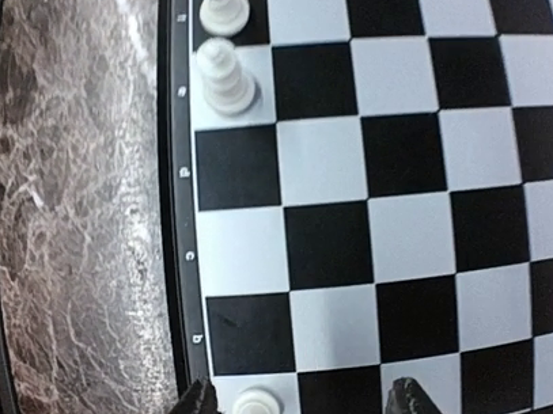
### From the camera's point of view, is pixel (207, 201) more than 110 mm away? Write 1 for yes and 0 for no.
1

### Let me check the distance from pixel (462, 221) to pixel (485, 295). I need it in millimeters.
30

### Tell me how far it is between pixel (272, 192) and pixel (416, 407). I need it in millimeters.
105

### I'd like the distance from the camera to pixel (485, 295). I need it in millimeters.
166

